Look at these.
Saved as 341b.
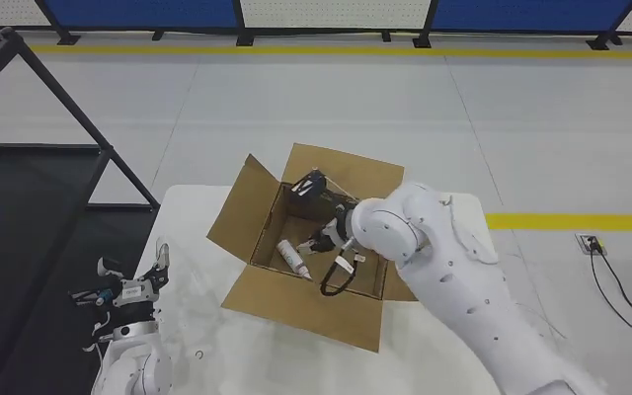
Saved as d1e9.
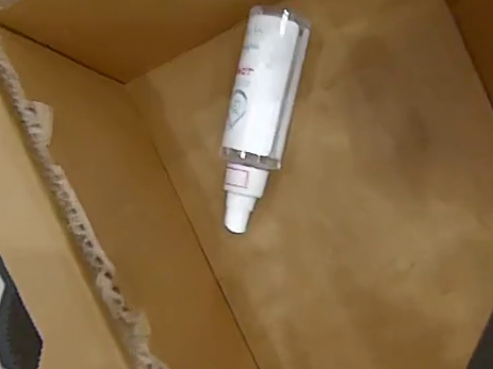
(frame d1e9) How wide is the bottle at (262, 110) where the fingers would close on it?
About 39 millimetres.

